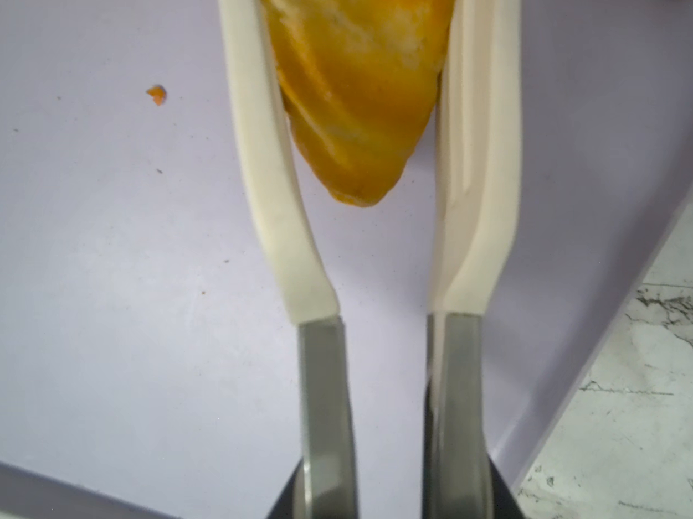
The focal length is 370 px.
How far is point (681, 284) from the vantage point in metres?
0.137

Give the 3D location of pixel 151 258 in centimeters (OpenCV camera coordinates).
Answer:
(-6.8, -0.1, 14.4)

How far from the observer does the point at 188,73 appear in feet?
0.415

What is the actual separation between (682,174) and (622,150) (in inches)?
0.91

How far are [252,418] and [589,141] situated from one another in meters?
0.163

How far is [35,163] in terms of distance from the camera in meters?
0.138

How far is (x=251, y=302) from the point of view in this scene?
0.146m

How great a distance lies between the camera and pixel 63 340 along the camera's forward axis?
0.510 ft

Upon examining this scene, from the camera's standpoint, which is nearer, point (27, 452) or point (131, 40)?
point (131, 40)

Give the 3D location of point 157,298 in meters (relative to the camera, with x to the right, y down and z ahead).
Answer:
(-0.067, 0.013, 0.148)

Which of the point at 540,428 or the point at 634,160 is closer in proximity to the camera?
the point at 634,160

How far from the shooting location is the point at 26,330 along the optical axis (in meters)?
0.155

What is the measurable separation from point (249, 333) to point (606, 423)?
0.158 metres

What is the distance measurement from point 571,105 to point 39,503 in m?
0.244

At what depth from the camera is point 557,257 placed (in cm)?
13.3

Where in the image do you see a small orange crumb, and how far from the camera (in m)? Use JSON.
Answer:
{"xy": [155, 95], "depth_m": 0.129}

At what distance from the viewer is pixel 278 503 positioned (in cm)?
7.5

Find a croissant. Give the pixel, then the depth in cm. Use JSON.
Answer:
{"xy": [360, 65], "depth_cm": 8.2}

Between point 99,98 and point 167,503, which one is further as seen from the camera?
point 167,503
